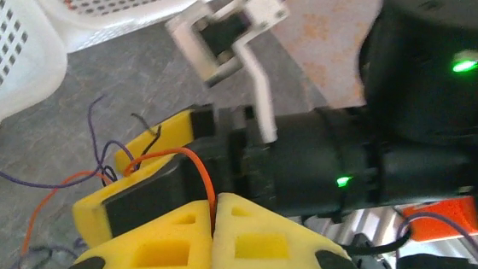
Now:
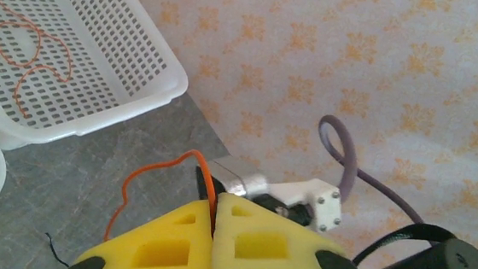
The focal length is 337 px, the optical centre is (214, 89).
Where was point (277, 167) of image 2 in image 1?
[346, 72]
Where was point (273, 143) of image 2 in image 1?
[341, 46]
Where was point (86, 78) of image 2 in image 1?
out of view
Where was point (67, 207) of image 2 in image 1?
[133, 108]
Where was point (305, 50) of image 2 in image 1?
out of view
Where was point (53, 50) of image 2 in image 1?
out of view
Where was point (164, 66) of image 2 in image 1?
out of view
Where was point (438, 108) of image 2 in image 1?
out of view
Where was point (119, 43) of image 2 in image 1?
out of view
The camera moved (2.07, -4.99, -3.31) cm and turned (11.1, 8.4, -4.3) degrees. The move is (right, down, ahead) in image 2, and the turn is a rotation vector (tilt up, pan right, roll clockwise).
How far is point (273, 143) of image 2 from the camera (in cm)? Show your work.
Same point in image 1: (341, 46)
Lens distortion: small
Corrected for the turn = (341, 46) rotated by (-11.1, -8.4, 4.3) degrees = (287, 119)
Parallax in y = 119 − 143 = -24 px
Pixels from centre = 119 − 89 = 30 px
Depth = (focal length × move down − pixels from centre × move ahead) / parallax = (337 × (-4.99) − 30 × (-3.31)) / (-24) = (-1681.63 − (-99.3)) / (-24) = -1582.33 / (-24) = 65.9 cm
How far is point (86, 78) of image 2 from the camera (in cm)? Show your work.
Same point in image 1: out of view, so can't triangulate
Depth by eye ≈ 48.5 cm
